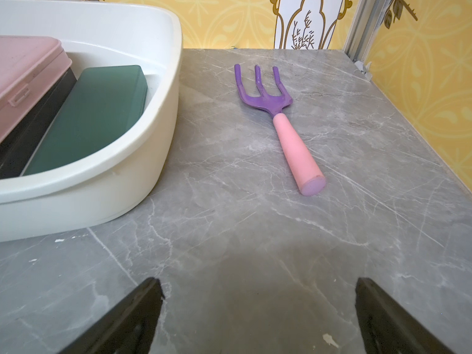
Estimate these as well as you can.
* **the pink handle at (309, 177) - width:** 2.3 cm.
